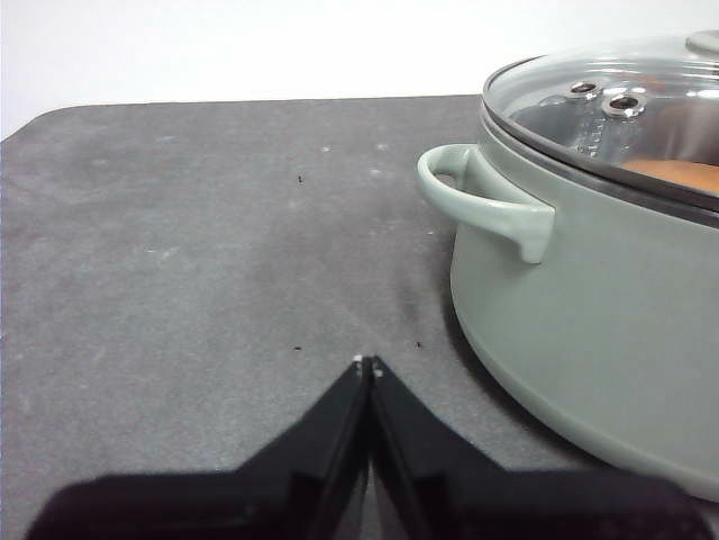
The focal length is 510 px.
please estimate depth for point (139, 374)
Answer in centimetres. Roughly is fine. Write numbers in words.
twenty-nine centimetres

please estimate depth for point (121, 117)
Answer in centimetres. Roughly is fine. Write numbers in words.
sixty-six centimetres

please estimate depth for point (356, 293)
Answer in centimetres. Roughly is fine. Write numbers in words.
thirty-five centimetres

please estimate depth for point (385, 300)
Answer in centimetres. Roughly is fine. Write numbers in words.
thirty-four centimetres

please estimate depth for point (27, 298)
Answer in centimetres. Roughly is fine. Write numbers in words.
thirty-four centimetres

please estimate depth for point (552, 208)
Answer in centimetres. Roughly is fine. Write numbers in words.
nineteen centimetres

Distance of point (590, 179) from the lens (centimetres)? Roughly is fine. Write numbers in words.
seventeen centimetres

